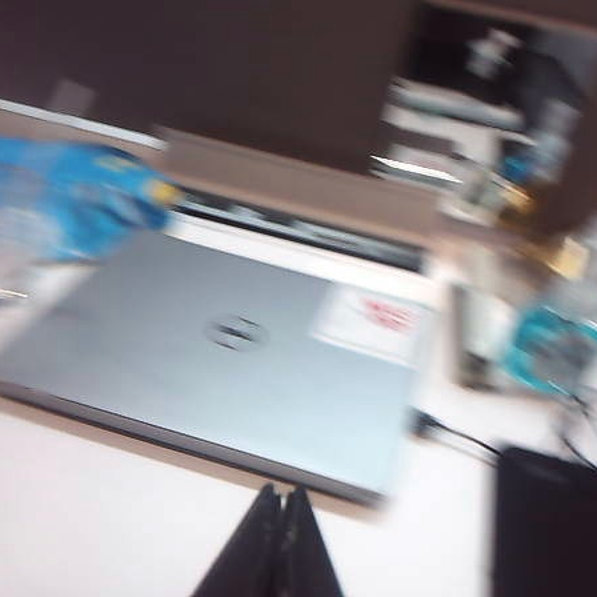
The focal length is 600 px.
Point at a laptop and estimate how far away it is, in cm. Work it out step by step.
Position in the image: (221, 357)
Edge pixels: (63, 297), (412, 402)
Apparent size = sqrt((412 - 63)**2 + (402 - 297)**2) = 364 px
Actual size ~ 31.2 cm
Distance from the camera = focal length * actual size / apparent size = 600 * 31.2 / 364 = 51.4 cm
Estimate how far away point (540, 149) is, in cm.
70.5
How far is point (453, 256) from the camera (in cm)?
72.8
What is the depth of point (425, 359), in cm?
57.0
